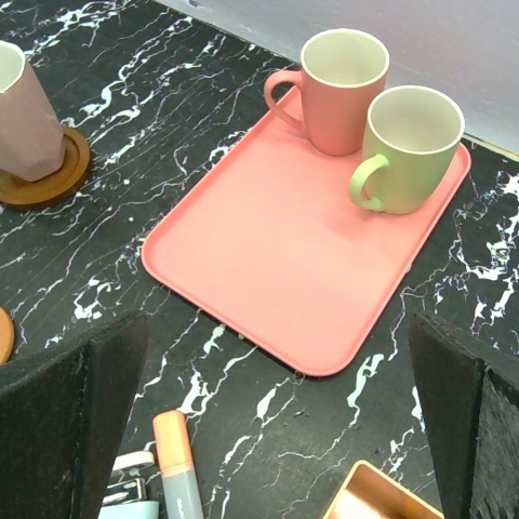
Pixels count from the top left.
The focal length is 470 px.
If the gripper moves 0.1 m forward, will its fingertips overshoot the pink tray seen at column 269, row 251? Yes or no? no
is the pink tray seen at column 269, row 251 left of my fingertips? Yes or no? yes
